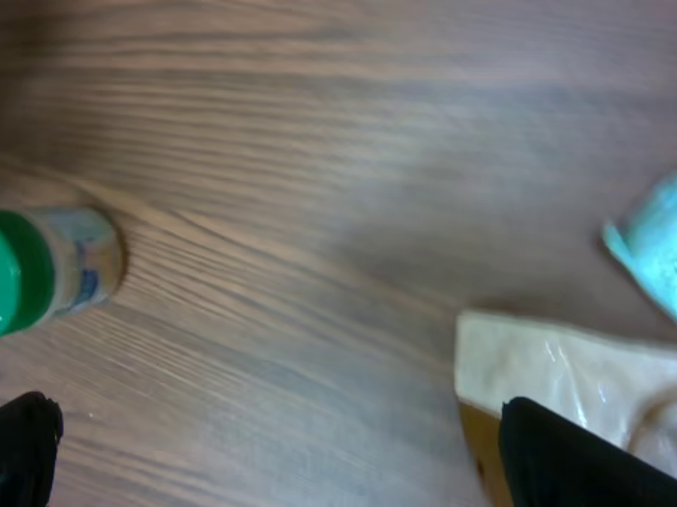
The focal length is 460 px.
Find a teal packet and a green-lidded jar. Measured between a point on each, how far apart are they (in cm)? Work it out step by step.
Teal packet: at (676, 245), depth ~ 18.7 cm
Green-lidded jar: at (17, 265), depth ~ 21.7 cm
Difference across the image ~ 28.9 cm
Depth difference = 21.7 - 18.7 = 3.0 cm
Distance = sqrt(difference across the image**2 + depth difference**2) = sqrt(28.9**2 + 3.0**2) = 29.1 cm
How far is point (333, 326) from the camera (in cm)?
25.9
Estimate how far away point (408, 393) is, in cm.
25.1
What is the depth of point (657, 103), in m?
0.200
